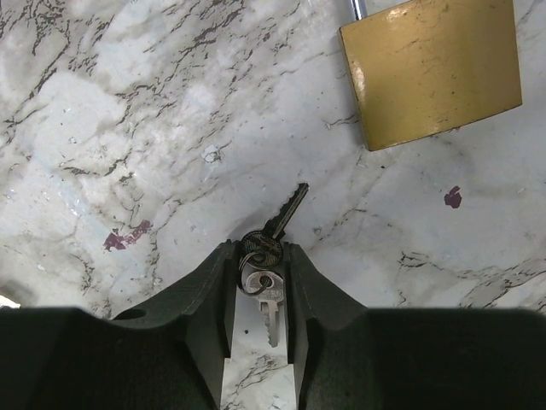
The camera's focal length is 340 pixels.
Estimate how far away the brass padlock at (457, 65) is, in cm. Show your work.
Actual size ≈ 5.7 cm
Opposite edges: (350, 76), (517, 60)
Apparent size = √((517 − 350)² + (76 − 60)²) = 168 px
Distance = focal length × actual size ÷ apparent size = 340 × 5.7 ÷ 168 = 11.5 cm
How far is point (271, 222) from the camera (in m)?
0.147
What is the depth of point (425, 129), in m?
0.118
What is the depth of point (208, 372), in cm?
8.6
